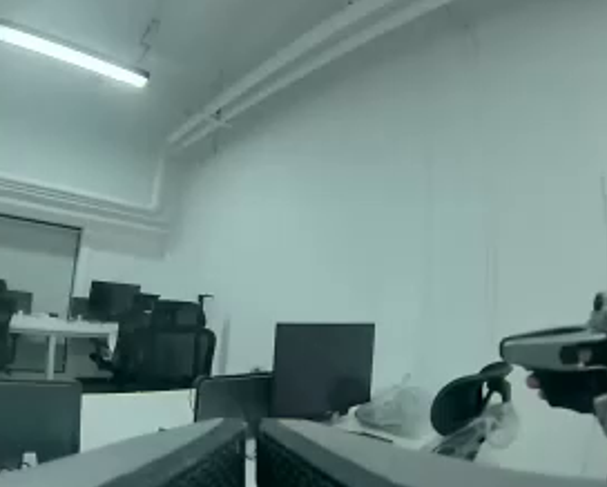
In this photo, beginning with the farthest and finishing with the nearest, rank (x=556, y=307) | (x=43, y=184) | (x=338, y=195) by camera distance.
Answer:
(x=43, y=184)
(x=338, y=195)
(x=556, y=307)

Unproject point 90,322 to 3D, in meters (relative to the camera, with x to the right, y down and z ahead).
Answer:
(-2.264, 0.863, 3.091)

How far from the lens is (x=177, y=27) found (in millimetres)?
2446

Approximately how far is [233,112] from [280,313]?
174.8 cm

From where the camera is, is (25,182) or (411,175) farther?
(25,182)

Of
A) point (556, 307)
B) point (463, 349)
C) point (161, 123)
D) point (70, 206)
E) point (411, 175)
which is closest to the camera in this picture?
point (556, 307)

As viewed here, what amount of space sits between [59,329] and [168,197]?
2.018m

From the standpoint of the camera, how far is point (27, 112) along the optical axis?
2.781 meters

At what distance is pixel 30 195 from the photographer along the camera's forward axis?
2.873 m

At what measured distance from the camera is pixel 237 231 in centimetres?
287.7

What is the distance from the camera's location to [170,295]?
3.600 m

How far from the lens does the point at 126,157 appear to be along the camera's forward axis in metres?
3.607

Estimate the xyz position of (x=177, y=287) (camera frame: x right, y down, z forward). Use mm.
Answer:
(-1388, 487, 3517)

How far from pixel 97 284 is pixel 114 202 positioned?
935 millimetres

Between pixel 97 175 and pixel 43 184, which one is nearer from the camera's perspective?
pixel 43 184

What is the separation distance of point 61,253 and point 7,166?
3.768 feet

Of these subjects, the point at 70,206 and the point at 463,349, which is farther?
the point at 70,206

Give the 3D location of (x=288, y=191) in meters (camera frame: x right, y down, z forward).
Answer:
(-0.104, -0.395, 2.512)

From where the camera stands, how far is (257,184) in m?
2.795

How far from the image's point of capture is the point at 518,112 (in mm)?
1453

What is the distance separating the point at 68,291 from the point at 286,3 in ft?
12.032

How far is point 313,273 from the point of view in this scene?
2.208 metres

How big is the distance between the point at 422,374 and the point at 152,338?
4.598ft
